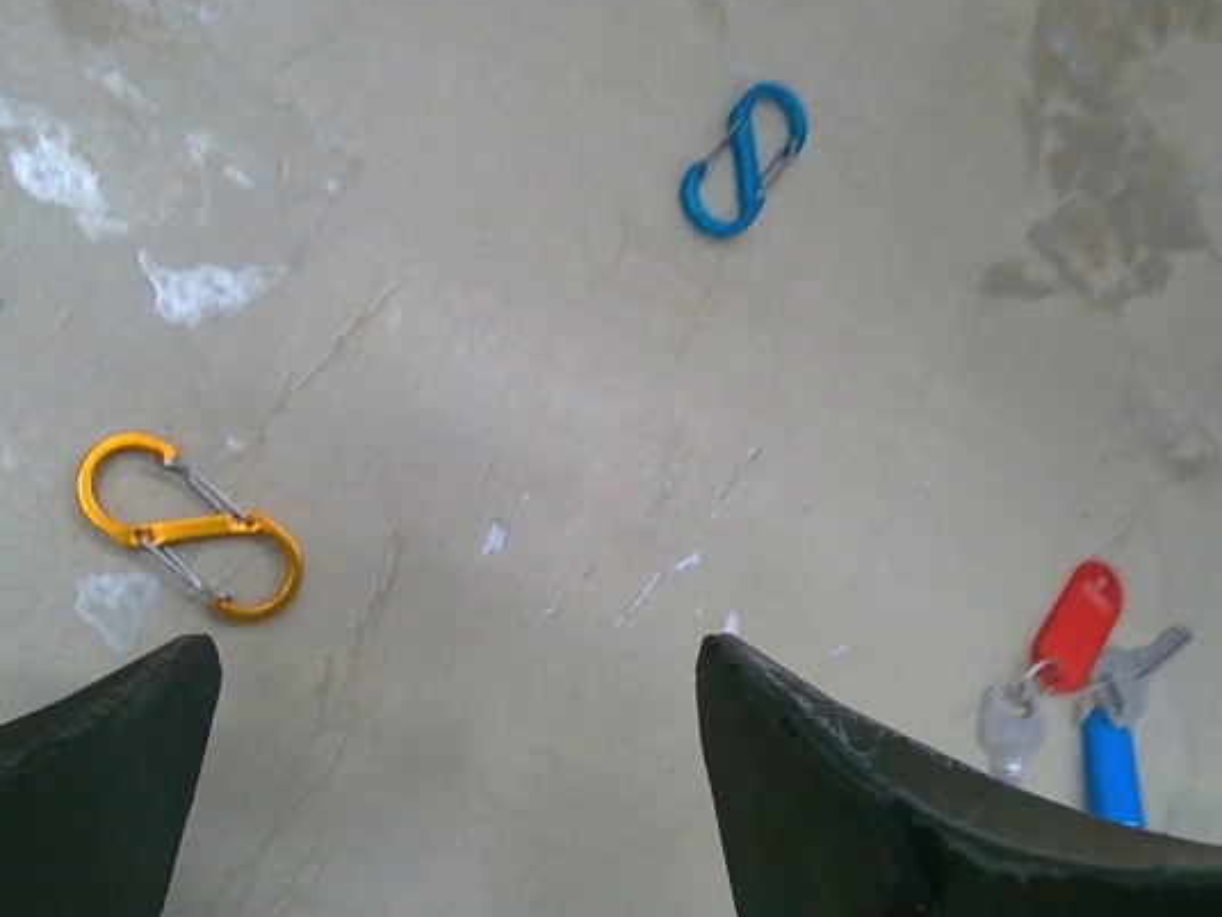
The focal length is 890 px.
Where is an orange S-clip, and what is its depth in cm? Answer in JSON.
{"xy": [160, 534], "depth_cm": 18.5}
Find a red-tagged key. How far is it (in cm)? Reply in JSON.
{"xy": [1072, 637], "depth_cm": 27.8}
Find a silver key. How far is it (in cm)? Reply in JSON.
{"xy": [1011, 715], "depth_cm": 27.2}
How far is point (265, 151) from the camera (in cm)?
20.1
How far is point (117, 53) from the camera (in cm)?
19.0
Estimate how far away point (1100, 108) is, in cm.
30.2
